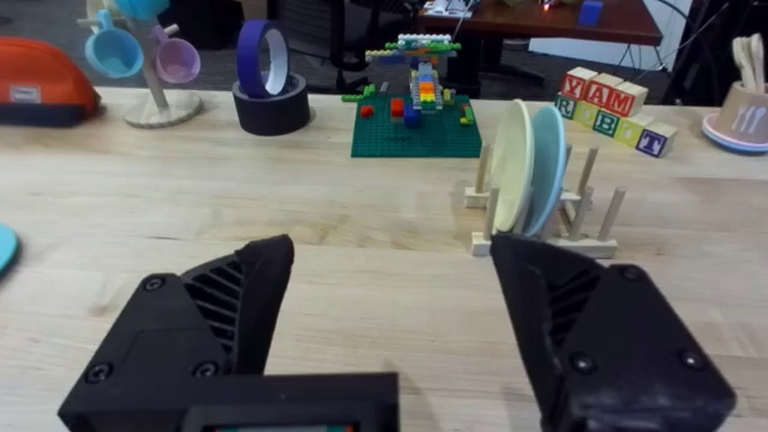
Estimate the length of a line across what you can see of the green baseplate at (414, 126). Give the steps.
True span: about 15.6 cm
Edge pixels: (355, 126), (475, 126)
Apparent span = 475 - 355 = 120 px
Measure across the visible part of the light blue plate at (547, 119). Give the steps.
True span: about 10.0 cm
Edge pixels: (541, 228), (551, 106)
Apparent span = sqrt((551 - 541)^2 + (228 - 106)^2) = 122 px
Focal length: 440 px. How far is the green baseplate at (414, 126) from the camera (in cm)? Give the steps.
Depth = focal length * true span / apparent span = 440 * 15.6 / 120 = 57.2 cm
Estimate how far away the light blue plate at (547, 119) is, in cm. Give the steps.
Depth = focal length * true span / apparent span = 440 * 10.0 / 122 = 36.1 cm
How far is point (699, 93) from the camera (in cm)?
214.6
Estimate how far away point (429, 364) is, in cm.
31.5
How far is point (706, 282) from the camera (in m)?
0.374
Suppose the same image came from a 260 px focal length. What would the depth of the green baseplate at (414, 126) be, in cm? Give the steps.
Depth = focal length * true span / apparent span = 260 * 15.6 / 120 = 33.8 cm
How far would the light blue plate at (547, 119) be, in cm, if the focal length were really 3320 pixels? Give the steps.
Depth = focal length * true span / apparent span = 3320 * 10.0 / 122 = 272.1 cm
